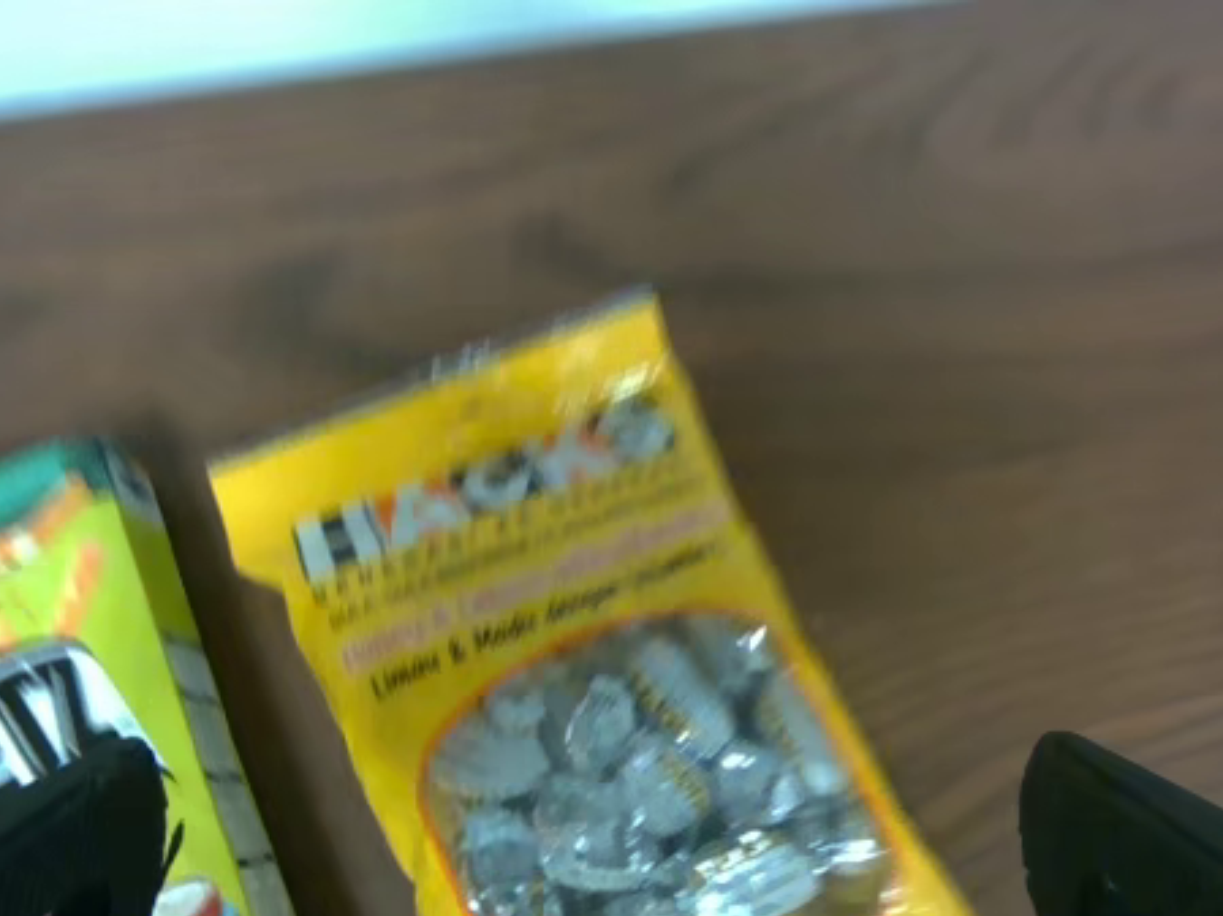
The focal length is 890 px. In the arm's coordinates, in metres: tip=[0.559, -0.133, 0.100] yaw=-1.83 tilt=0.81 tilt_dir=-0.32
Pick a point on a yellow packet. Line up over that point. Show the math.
Yellow packet: at (645, 824)
Where the gripper would land: (551, 824)
Error right in the picture ≈ 0.019 m
Error up in the picture ≈ 0.000 m
Picture right, in the arm's axes = (cos(yaw), sin(yaw)) = (cos(-1.83), sin(-1.83)) = (-0.256, -0.967)
Picture up, in the arm's axes = (-sin(yaw), cos(yaw)) = (0.967, -0.256)
Move = error right × picture right + error up × picture up = 0.019 × (-0.256, -0.967) + 0.000 × (0.967, -0.256) = (-0.005, -0.018) m
Target = tip + move = (0.559, -0.133) + (-0.005, -0.018) = (0.554, -0.151) m
Length of the move = √((-0.005)² + (-0.018)²) = 0.019 m
Already lined up (within 0.02 m)? 0.019 < 0.02, so yes
